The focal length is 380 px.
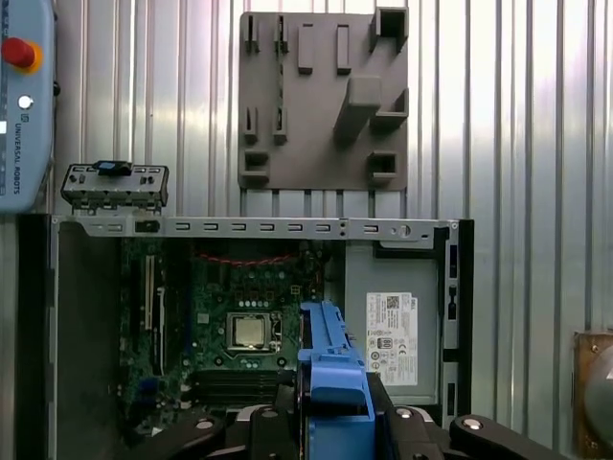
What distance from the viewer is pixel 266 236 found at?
296 millimetres

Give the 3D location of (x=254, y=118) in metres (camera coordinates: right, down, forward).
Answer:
(-0.061, -0.136, 0.443)

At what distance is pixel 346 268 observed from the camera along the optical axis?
31.3cm

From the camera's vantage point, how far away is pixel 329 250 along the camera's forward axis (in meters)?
0.450

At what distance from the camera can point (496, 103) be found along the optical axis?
477 mm

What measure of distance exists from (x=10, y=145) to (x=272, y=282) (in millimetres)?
334

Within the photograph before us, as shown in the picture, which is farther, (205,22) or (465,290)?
(205,22)

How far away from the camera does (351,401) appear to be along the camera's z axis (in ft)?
0.402

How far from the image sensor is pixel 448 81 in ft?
1.559

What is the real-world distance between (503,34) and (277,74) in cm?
29.3

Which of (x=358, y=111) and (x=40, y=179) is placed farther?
(x=40, y=179)

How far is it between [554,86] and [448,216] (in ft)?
0.707

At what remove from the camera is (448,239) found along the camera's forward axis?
304mm

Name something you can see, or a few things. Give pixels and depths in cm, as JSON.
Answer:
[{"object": "grey metal box", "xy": [393, 336], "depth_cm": 31.3}]

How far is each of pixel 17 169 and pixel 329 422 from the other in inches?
18.48

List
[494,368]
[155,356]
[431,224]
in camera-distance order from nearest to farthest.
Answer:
[431,224], [155,356], [494,368]

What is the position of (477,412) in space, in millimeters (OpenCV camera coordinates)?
(216, 225, 476)

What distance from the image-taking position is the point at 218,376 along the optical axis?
0.447 metres
